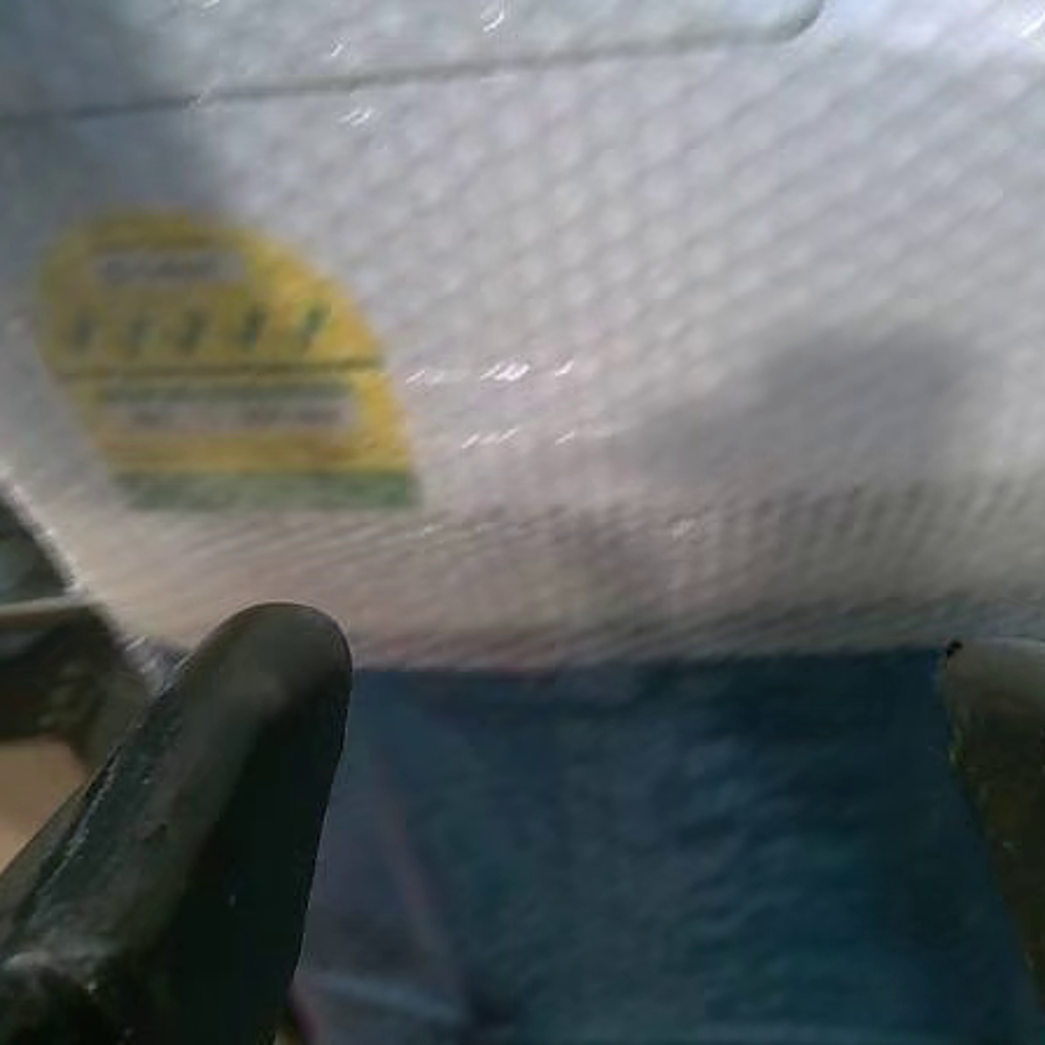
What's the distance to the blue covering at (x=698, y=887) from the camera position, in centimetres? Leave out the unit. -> 33.7
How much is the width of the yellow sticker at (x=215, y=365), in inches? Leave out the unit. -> 3.1
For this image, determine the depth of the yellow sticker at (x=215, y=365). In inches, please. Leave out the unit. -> 8.3
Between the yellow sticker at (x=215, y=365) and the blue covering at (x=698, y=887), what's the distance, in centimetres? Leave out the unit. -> 24.1
